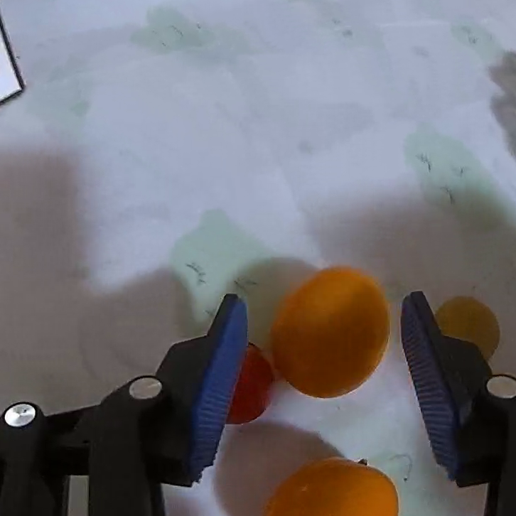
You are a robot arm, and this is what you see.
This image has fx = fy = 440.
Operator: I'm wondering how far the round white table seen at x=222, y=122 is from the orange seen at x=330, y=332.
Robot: 131 mm.
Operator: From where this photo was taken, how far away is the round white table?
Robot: 216 mm.
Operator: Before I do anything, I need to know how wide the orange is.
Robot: 36 mm.
